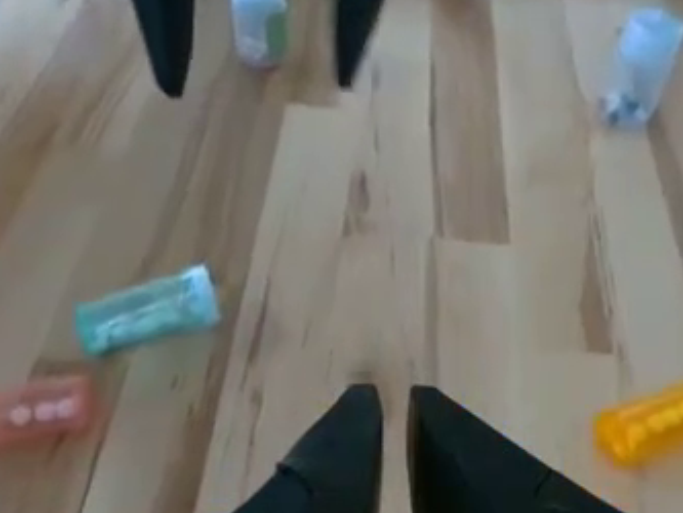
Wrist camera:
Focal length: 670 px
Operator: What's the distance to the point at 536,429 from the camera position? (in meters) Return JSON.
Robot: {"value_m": 0.277}
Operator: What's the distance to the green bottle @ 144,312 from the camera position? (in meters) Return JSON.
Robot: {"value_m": 0.296}
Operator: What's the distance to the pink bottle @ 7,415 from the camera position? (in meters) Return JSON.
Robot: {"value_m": 0.267}
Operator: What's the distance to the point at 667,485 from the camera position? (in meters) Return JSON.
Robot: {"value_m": 0.263}
